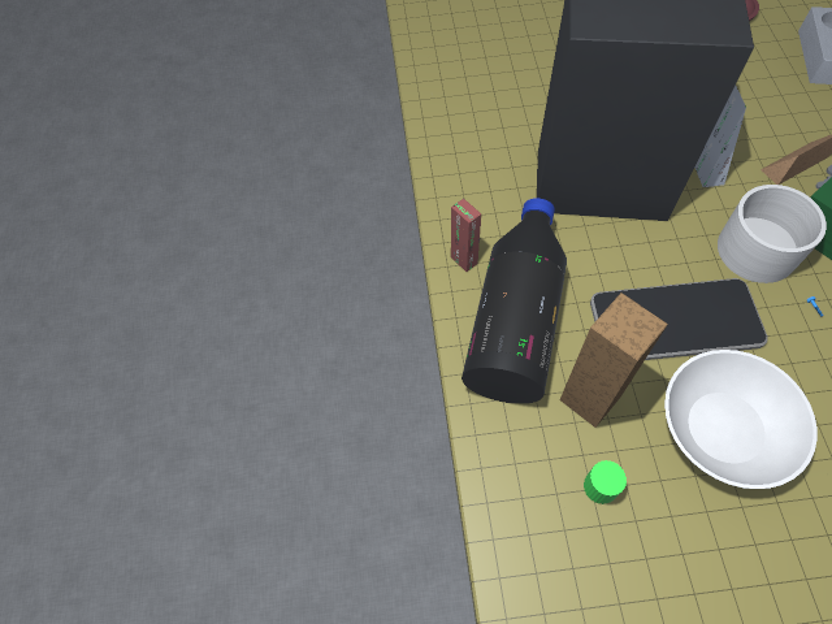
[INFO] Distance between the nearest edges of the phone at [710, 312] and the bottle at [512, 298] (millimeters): 35 millimeters
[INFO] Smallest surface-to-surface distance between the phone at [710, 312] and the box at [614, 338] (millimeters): 21 millimeters
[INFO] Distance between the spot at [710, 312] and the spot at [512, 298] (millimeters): 196 millimeters
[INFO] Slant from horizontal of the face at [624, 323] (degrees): 0 degrees
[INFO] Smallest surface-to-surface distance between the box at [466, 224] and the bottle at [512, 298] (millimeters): 13 millimeters
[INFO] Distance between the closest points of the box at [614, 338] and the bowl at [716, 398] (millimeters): 30 millimeters
